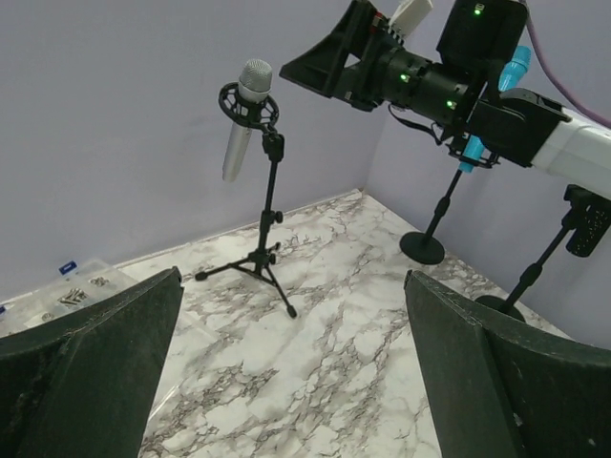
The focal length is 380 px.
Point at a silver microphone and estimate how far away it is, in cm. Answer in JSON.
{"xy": [255, 78], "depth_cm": 52.6}
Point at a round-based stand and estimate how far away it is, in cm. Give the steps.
Position in the image: (425, 252)
Edges: (400, 239), (444, 257)
Apparent size = √((444 - 400)² + (257 - 239)²) = 48 px
Actual size ≈ 10.9 cm
Distance from the camera = focal length × actual size / apparent size = 380 × 10.9 / 48 = 86.3 cm
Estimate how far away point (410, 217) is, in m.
1.034
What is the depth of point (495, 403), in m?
0.079
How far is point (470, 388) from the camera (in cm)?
9.1
